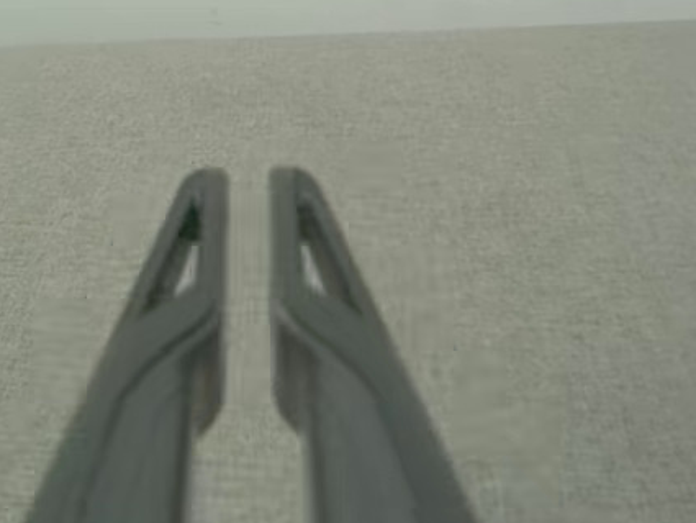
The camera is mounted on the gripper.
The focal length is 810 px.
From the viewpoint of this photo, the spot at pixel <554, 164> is 14.3 inches away.
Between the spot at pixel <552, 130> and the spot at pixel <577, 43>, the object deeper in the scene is the spot at pixel <577, 43>.
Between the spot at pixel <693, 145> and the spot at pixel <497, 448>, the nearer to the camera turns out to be the spot at pixel <497, 448>.
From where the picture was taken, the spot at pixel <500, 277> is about 12.1 inches away.
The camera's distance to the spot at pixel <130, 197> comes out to 13.7 inches.
